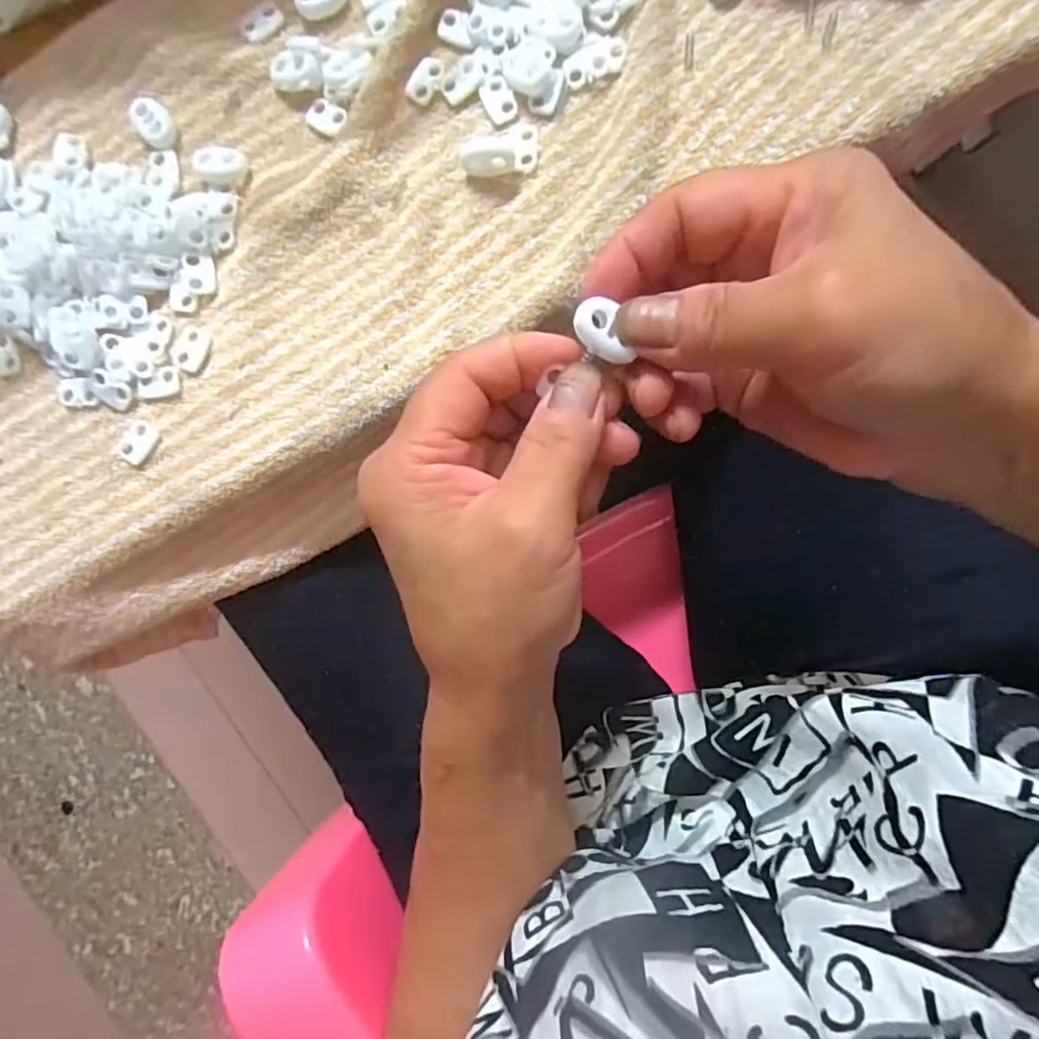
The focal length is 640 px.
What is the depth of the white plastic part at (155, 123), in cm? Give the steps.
Edges: (137, 97), (169, 149)
Physical size: about 2.6 cm
Size in the image = sqrt((169 - 137)^2 + (149 - 97)^2) = 61 px
Depth = focal length * physical size / size in the image = 640 * 2.6 / 61 = 27.3 cm
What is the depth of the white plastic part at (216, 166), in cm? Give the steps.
Edges: (191, 166), (249, 166)
Physical size: about 2.5 cm
Size in the image = 249 - 191 = 58 px
Depth = focal length * physical size / size in the image = 640 * 2.5 / 58 = 27.6 cm
